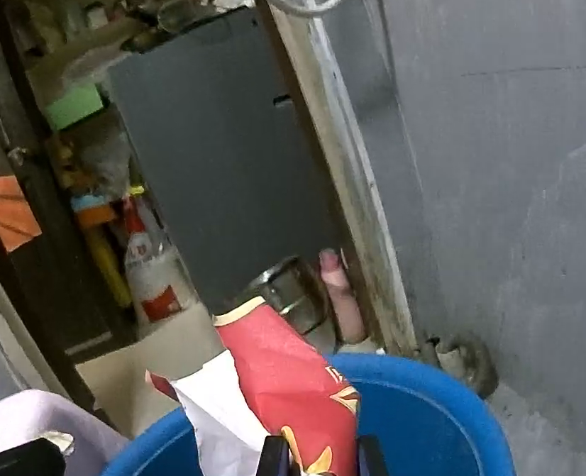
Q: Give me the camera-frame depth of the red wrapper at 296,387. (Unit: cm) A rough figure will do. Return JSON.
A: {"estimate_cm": 13}
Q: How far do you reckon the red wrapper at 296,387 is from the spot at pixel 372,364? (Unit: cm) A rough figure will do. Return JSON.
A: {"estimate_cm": 18}
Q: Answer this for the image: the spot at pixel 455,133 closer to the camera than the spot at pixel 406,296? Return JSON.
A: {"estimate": true}
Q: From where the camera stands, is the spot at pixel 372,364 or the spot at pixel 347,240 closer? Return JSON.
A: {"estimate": "spot at pixel 372,364"}
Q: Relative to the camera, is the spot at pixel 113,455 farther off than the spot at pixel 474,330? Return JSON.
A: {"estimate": false}
